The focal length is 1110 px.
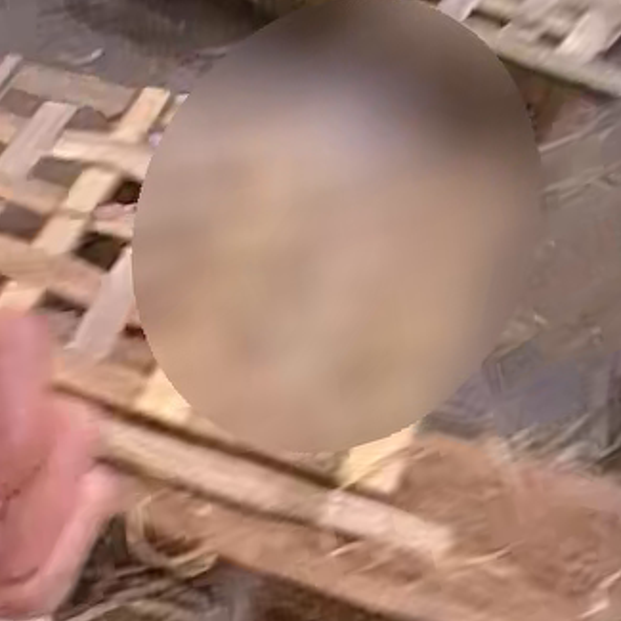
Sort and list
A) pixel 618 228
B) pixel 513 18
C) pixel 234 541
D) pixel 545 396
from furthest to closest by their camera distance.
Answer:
pixel 513 18 → pixel 618 228 → pixel 545 396 → pixel 234 541

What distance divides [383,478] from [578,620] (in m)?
0.112

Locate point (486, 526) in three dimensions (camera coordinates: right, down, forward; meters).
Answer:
(0.087, 0.107, 0.561)

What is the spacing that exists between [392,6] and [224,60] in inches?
5.32

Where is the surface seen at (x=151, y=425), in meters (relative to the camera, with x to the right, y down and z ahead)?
(-0.084, 0.060, 0.586)

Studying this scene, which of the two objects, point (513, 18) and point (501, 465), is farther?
point (513, 18)

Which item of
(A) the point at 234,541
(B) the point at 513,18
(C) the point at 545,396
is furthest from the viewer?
(B) the point at 513,18

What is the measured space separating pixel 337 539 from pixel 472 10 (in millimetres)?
462

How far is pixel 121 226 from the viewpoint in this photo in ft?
2.172

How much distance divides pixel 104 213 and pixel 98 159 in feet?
0.168

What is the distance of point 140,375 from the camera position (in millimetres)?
602

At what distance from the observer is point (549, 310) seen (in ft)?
2.342

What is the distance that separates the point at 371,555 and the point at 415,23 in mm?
442

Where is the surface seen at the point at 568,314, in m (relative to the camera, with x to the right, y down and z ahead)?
(0.162, 0.002, 0.712)

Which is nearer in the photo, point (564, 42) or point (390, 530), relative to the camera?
point (390, 530)

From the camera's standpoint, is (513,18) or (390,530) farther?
(513,18)

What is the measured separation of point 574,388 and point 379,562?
0.202 m

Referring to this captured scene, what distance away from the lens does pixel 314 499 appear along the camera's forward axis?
55.8cm

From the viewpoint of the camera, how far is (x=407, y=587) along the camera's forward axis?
1.751 ft

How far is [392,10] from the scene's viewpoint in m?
0.845

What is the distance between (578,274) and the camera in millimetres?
731

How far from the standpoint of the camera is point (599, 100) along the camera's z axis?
786 mm

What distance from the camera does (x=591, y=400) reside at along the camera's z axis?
0.672m
